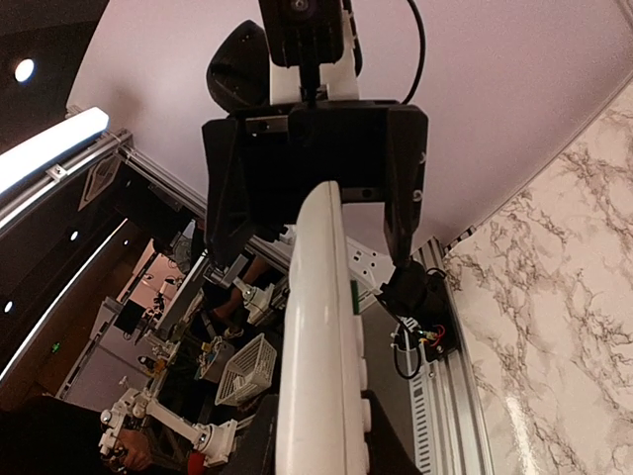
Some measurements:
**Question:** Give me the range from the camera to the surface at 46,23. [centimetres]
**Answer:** 148.9 cm

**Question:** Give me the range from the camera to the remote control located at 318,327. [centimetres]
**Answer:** 7.9 cm

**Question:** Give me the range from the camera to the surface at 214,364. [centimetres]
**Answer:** 223.0 cm

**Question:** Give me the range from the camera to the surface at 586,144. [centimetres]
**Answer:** 48.5 cm

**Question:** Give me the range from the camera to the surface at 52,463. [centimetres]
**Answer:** 65.3 cm

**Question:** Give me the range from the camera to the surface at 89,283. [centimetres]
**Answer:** 394.6 cm

